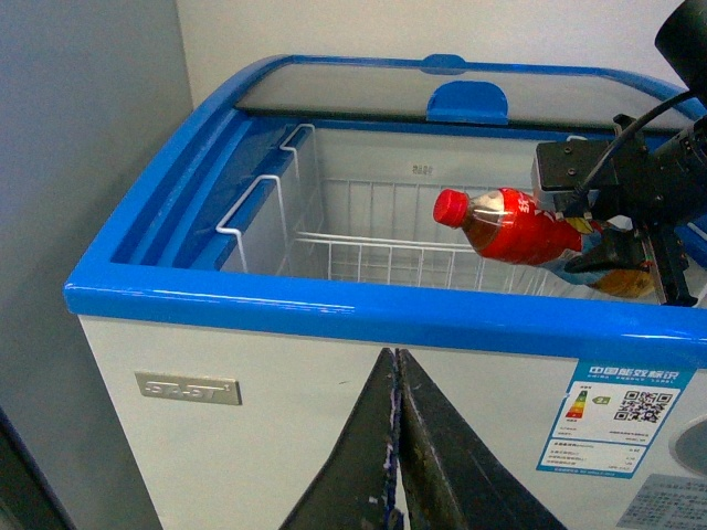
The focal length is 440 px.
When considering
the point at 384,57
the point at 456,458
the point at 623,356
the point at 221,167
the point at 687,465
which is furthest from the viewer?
the point at 384,57

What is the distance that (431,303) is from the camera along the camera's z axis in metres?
0.253

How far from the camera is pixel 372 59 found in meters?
0.652

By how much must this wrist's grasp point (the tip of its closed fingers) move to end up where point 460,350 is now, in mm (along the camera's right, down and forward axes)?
(54, 25, 157)

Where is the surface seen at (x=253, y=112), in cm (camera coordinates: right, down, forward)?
(-10.1, -16.1, 44.5)

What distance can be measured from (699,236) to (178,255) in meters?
0.458

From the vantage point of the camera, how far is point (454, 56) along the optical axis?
647mm

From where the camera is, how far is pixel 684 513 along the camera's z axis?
0.323 m

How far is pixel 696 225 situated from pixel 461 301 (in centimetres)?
31.7

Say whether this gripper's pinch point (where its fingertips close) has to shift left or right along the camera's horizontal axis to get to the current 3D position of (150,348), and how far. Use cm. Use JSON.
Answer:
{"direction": "left", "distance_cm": 13.7}

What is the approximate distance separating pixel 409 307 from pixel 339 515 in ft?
0.644

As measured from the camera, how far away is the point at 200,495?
35.8 centimetres

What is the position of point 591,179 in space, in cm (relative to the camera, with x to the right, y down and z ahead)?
(16.9, -6.5, 31.0)

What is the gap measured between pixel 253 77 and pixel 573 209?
385mm

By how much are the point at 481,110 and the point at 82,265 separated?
34.3 centimetres

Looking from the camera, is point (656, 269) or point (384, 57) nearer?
point (656, 269)

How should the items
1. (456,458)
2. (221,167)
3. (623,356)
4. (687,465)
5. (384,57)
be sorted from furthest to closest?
1. (384,57)
2. (221,167)
3. (687,465)
4. (623,356)
5. (456,458)

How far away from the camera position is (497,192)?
376mm

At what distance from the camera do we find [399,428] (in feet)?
0.265

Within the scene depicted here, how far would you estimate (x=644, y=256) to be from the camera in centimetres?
31.5

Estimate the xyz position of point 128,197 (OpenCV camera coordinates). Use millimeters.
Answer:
(-164, -54, 320)

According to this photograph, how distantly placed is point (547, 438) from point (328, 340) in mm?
162

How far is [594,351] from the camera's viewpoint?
0.815 ft

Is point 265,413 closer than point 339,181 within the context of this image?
Yes

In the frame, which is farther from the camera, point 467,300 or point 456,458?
point 467,300

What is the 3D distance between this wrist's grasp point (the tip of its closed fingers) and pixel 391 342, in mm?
157

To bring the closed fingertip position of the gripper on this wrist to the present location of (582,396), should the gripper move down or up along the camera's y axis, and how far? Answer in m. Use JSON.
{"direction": "down", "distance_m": 0.056}
